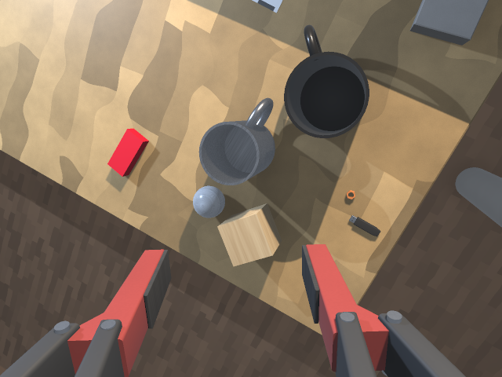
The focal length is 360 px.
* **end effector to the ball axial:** 11.1 inches
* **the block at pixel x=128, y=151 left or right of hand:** Left
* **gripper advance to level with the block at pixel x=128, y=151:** 13.8 inches
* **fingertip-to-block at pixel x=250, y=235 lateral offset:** 0.3 inches to the right
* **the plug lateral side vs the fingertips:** Right
